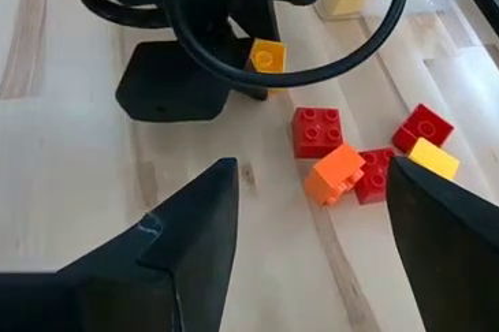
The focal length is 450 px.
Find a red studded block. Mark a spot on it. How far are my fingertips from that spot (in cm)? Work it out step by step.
Where the fingertips would meet: at (324, 181), depth: about 10.9 cm
Red studded block: at (317, 137), depth: about 30.8 cm
Ahead = object depth - fingertip depth = 30.8 - 10.9 = 19.9 cm
Right of the fingertips: about 1.5 cm
Down from the fingertips: about 0.3 cm
Total distance = sqrt(ahead^2 + right^2 + down^2) = sqrt(19.9^2 + 1.5^2 + 0.3^2) = 20.0 cm
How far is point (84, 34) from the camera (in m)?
0.349
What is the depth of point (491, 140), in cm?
36.2
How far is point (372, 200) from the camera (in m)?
0.306
